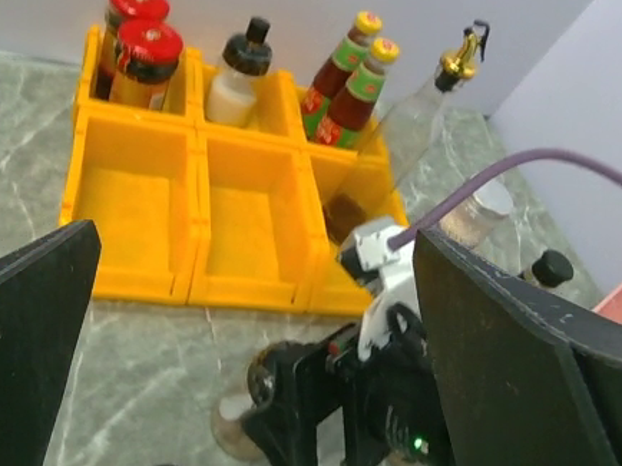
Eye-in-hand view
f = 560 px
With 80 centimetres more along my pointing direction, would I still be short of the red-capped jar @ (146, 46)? No.
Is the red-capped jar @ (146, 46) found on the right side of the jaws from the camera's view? No.
